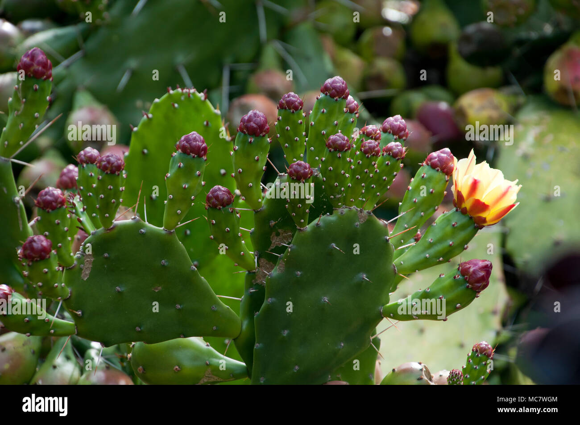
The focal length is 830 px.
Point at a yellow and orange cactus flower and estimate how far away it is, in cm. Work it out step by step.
Pixel: (482, 191)
Edge pixels: (454, 162), (506, 214)
Apparent span = sqrt((506 - 454)**2 + (214 - 162)**2) = 74 px
Real span ~ 5.7 cm
Depth = focal length * real span / apparent span = 830 * 5.7 / 74 = 63.9 cm
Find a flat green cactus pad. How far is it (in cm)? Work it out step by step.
Pixel: (323, 299)
Edge pixels: (274, 382), (370, 216)
Apparent span = sqrt((370 - 274)**2 + (382 - 216)**2) = 192 px
Real span ~ 15.4 cm
Depth = focal length * real span / apparent span = 830 * 15.4 / 192 = 66.6 cm
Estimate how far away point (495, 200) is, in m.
0.65
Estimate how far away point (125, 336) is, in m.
0.65
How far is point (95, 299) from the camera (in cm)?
64.3
